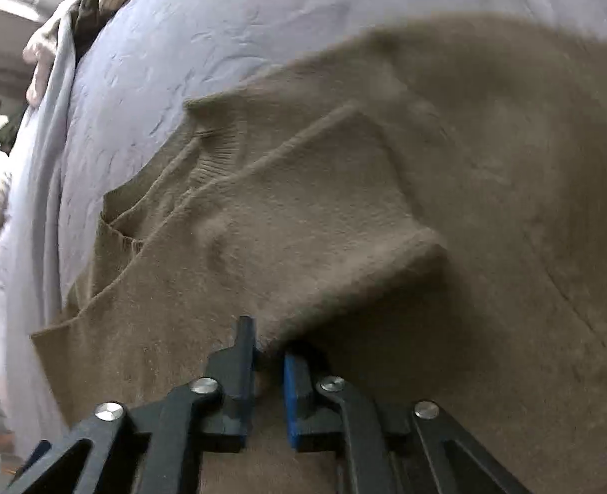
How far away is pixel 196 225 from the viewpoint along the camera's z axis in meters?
0.131

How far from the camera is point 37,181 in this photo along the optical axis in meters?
0.338

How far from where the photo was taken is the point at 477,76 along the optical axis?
0.090 meters

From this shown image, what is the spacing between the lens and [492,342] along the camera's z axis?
81 mm

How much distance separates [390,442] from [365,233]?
64 mm

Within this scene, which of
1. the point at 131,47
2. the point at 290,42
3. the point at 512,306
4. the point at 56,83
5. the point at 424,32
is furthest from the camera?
the point at 56,83

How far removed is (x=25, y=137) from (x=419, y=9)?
1.192 metres

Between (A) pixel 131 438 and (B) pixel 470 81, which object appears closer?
(A) pixel 131 438

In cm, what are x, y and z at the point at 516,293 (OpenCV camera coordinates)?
(6.8, 1.4, 8.0)

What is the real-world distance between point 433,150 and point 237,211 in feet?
0.260

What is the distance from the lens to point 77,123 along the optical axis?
34.3 centimetres

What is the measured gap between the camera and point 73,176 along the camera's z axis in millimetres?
301

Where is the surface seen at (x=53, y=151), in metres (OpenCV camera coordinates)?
(-0.388, -0.155, 0.348)

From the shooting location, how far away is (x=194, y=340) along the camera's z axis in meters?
0.128

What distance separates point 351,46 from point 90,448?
0.561 feet

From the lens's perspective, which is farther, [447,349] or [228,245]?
[228,245]

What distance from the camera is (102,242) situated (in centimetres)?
17.2

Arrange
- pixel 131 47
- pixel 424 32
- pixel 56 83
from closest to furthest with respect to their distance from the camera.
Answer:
pixel 424 32 < pixel 131 47 < pixel 56 83

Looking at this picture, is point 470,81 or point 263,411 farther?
point 263,411

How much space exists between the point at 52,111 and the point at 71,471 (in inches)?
24.27

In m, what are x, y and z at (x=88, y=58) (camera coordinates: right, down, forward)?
(-0.428, -0.398, 0.428)

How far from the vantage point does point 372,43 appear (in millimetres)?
111

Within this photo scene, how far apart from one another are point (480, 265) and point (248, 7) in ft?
0.700
